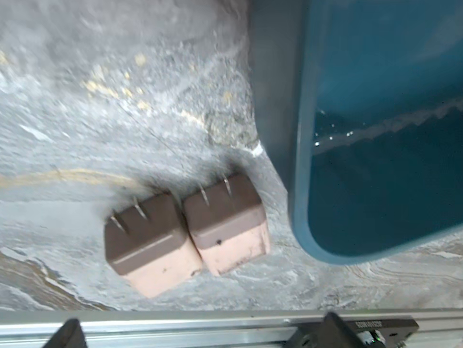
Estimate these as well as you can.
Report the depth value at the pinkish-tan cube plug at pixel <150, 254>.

16.6 centimeters.

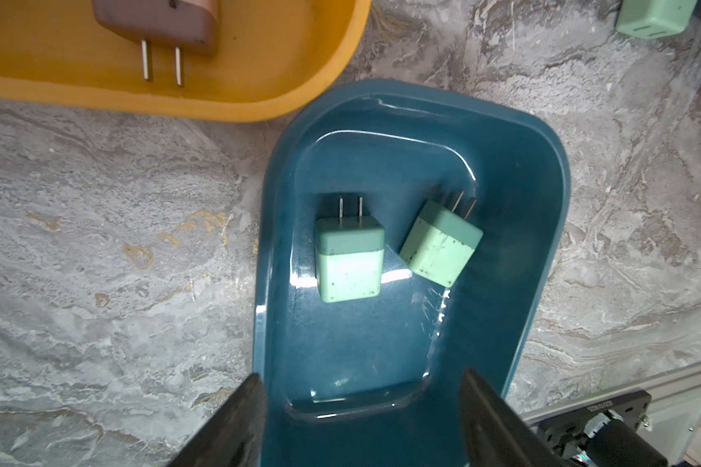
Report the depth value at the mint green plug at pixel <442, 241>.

18.1 centimeters.

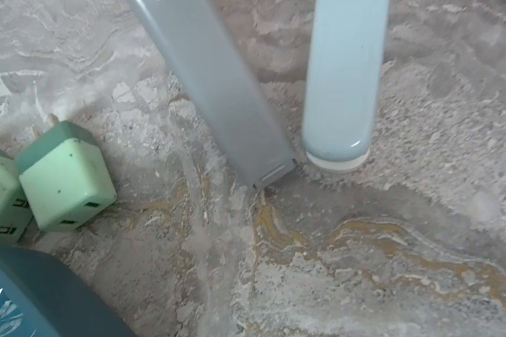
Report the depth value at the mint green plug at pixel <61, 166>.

19.0 centimeters.

